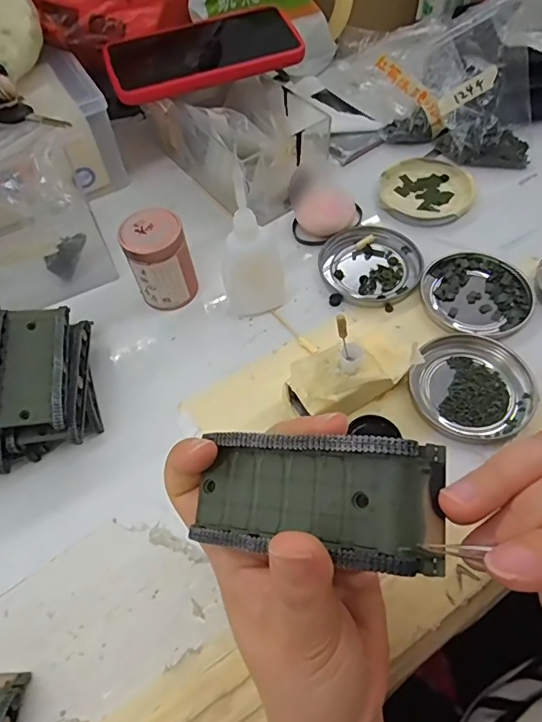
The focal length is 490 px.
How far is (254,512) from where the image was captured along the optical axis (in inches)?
7.45

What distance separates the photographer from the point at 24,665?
0.262 m

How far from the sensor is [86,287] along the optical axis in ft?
1.329

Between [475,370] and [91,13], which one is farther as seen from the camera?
[91,13]

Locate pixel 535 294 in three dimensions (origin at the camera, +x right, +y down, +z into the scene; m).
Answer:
(0.196, -0.050, 0.367)

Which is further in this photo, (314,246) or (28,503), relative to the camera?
(314,246)

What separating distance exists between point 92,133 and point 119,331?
0.609 ft

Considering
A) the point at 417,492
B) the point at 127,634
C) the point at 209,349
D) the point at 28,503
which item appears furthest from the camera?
the point at 209,349

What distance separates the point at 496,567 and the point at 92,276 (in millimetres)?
363

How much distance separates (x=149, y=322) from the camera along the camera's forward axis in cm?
37.8

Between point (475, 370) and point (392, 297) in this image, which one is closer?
point (475, 370)

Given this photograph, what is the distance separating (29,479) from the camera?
319 millimetres

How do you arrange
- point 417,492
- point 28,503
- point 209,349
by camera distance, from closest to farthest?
point 417,492, point 28,503, point 209,349

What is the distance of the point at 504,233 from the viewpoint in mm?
408

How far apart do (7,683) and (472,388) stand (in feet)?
1.033

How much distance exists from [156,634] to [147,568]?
0.115 ft

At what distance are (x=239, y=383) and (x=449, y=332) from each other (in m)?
0.155

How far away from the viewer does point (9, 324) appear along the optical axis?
326 millimetres

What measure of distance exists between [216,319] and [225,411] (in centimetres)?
7.9

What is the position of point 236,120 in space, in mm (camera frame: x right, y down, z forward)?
(-27, -193, 397)

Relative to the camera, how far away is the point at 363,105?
50.6 centimetres

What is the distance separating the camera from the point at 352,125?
1.611ft

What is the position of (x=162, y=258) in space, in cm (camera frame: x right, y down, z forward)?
(-7.5, -7.1, 34.3)
